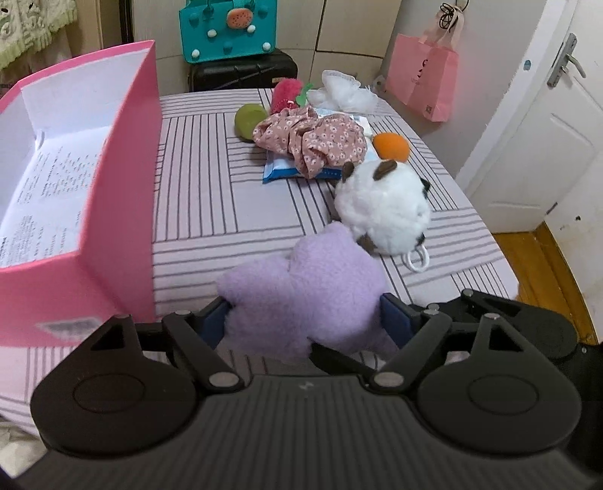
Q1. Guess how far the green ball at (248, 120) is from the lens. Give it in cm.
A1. 28.1

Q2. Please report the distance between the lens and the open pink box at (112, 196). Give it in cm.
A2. 12.1

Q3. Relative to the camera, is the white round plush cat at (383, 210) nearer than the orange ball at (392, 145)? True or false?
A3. true

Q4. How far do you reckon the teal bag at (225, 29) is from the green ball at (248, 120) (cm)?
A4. 63.6

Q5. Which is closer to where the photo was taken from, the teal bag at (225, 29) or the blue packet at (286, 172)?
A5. blue packet

